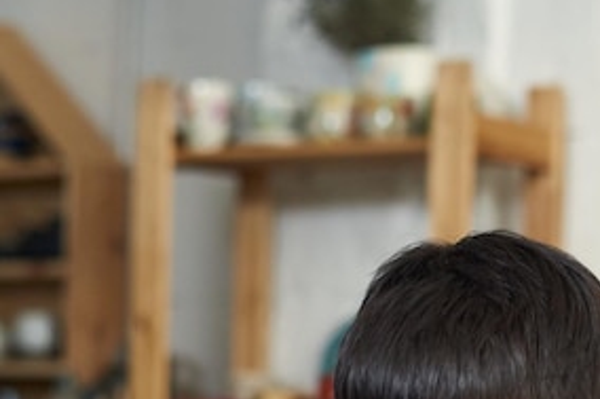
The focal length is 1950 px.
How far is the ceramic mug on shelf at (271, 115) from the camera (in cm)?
338.9
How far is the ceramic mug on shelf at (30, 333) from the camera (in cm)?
436.7
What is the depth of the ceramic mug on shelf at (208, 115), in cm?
344.3
